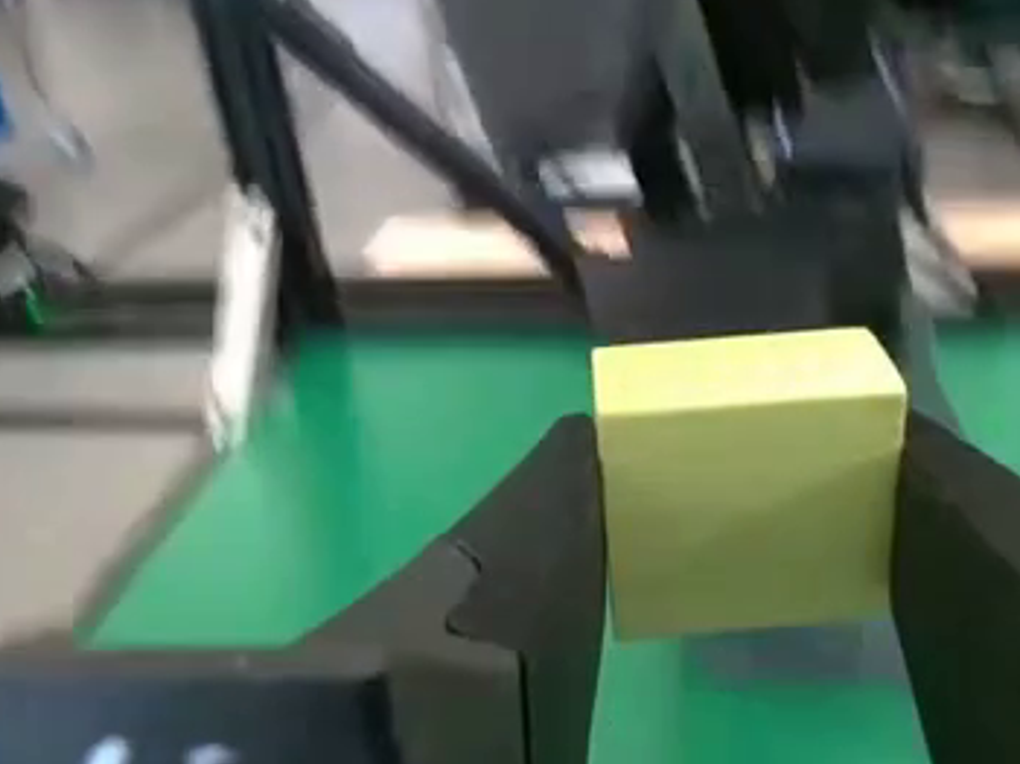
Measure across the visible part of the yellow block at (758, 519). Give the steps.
Physical span ≈ 3.2 cm
Opposite edges: (745, 335), (767, 626)
Span in pixels = √((767 - 745)² + (626 - 335)²) = 292 px
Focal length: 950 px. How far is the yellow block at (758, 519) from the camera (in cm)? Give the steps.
Distance = focal length · physical span / span in pixels = 950 · 3.2 / 292 = 10.4 cm
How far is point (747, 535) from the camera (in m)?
0.098
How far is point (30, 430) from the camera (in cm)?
56.8
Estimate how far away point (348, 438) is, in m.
0.534
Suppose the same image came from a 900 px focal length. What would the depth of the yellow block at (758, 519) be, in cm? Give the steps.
Distance = focal length · physical span / span in pixels = 900 · 3.2 / 292 = 9.9 cm
